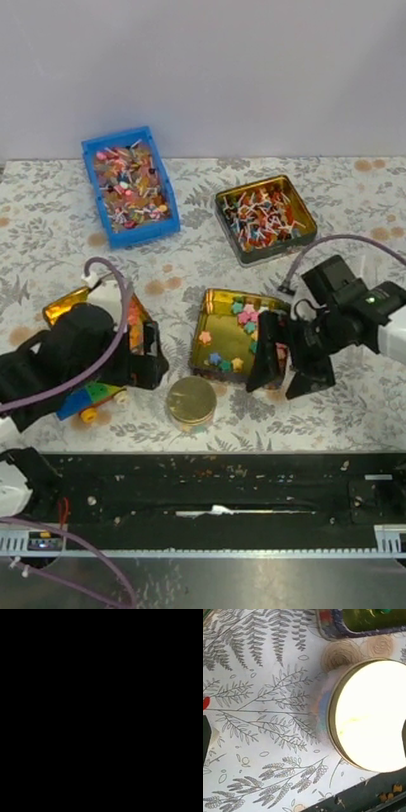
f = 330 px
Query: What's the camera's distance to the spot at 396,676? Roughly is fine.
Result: about 24 centimeters
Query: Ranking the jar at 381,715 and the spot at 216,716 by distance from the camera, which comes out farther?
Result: the spot at 216,716
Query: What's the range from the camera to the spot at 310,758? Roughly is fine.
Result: about 30 centimeters
